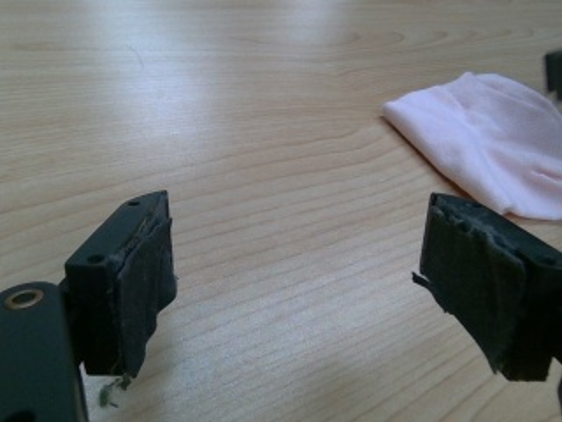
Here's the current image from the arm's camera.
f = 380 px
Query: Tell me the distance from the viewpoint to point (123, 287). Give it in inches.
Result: 2.6 inches or so.
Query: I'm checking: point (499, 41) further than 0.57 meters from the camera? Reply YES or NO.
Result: NO
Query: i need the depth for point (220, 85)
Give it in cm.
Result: The depth is 19.7 centimeters.
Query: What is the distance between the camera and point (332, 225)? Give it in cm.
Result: Looks like 15.4 centimeters.
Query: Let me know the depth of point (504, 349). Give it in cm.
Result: That's 7.3 centimeters.
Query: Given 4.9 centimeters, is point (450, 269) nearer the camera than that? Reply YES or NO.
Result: NO
